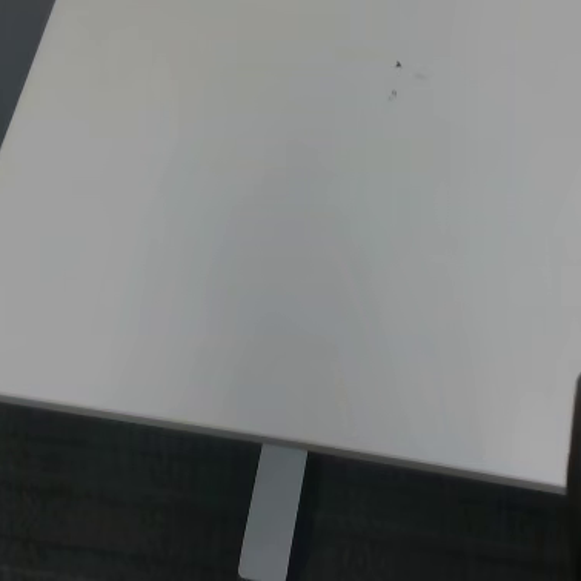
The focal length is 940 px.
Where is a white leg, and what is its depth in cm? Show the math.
Position in the image: (268, 538)
Edges: (250, 510), (295, 518)
Size in pixels = sqrt((295 - 250)^2 + (518 - 510)^2) = 46 px
Real size: about 5.5 cm
Distance from the camera = focal length * real size / size in pixels = 940 * 5.5 / 46 = 112.4 cm
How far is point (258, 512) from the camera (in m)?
1.12
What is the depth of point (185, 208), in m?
0.54
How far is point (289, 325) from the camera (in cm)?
50.2
